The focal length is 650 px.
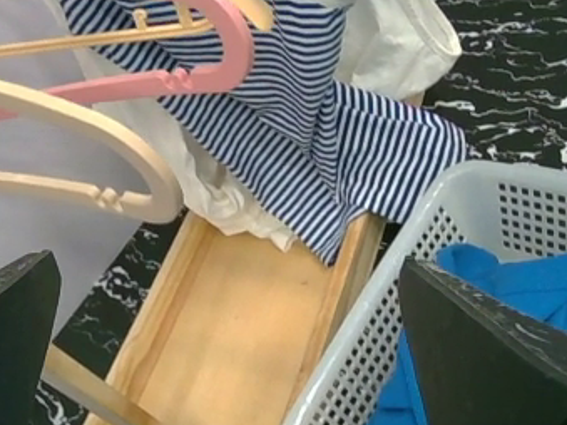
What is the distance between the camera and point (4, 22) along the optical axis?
2.289 ft

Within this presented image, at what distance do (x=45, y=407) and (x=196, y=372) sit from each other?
8.38 inches

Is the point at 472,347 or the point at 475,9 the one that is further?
the point at 475,9

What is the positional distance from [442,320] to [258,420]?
0.56 meters

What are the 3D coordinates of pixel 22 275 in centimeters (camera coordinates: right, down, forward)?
(-5.1, 1.2, 12.4)

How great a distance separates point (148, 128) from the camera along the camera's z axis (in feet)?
2.35

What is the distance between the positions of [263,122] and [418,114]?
0.562 feet

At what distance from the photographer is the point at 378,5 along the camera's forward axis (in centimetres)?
66.7

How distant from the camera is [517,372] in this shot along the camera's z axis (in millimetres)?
94

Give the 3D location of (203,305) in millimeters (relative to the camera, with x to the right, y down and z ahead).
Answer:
(-96, 109, 772)

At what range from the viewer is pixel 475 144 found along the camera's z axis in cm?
76.2

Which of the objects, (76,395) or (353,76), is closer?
(76,395)

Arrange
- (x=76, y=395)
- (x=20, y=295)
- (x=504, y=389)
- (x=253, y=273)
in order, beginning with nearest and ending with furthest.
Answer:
(x=504, y=389)
(x=20, y=295)
(x=76, y=395)
(x=253, y=273)

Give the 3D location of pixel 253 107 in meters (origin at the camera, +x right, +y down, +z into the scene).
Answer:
(-0.032, -0.110, 0.682)

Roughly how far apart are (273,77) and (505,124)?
0.29 m

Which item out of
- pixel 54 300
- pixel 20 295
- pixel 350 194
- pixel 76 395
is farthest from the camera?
pixel 350 194

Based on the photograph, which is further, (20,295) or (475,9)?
(475,9)

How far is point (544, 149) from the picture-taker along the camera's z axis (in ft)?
2.36

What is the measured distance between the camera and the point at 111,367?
71.3 centimetres

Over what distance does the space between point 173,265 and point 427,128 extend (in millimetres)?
331

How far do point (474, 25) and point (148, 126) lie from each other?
1.540 feet

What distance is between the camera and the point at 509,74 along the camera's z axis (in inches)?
31.81

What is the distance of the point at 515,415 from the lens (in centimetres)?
9.5
